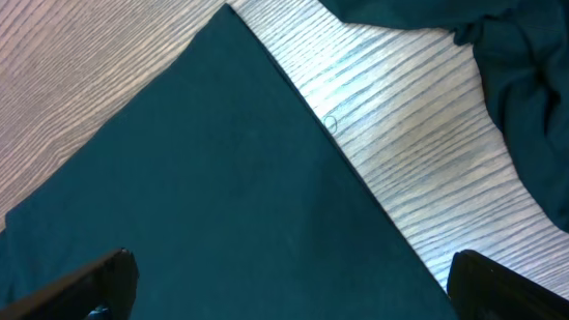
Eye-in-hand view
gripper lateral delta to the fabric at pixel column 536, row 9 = 15.9cm right
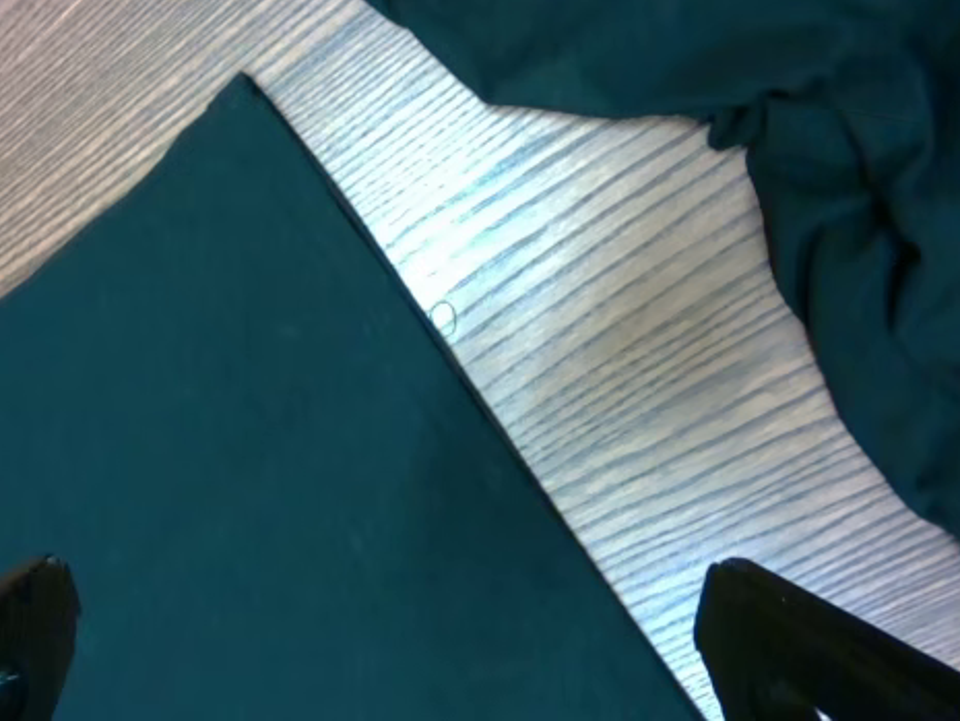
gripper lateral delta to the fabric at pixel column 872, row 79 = 16.1cm right
